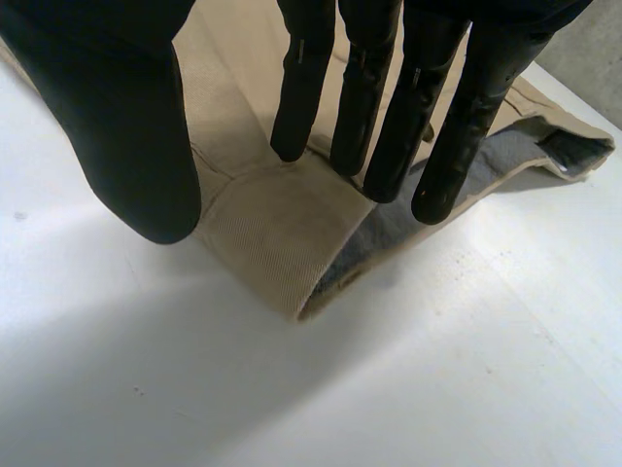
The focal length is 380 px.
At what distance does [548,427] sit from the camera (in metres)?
0.143

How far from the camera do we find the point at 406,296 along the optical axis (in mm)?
155

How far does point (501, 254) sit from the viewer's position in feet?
0.667

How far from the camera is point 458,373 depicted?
0.141 meters

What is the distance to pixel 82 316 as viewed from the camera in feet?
0.351

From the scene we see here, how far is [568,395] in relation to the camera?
0.157 m

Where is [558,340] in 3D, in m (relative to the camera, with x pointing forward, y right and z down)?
(0.177, 0.117, 0.051)

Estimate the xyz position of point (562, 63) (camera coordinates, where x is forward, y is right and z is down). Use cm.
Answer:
(60.1, 40.4, -26.4)

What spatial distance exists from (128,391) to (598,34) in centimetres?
74.2

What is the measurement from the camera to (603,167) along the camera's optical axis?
38.4cm

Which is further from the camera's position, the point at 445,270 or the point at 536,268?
the point at 536,268

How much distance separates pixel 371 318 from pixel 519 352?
7.2cm

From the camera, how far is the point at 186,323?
11.5 centimetres

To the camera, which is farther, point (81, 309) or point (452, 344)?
point (452, 344)

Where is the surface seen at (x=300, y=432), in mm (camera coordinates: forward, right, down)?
(109, -2, 58)

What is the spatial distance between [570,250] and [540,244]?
28 mm

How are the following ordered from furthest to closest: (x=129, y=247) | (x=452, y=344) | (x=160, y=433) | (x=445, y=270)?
(x=445, y=270)
(x=452, y=344)
(x=129, y=247)
(x=160, y=433)

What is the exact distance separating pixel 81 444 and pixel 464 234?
18.2cm

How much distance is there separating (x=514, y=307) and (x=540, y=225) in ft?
0.307

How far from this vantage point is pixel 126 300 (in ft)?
0.371

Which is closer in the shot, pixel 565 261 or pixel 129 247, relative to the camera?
pixel 129 247

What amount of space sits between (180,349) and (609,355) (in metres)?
0.201

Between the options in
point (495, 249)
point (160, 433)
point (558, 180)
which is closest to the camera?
point (160, 433)
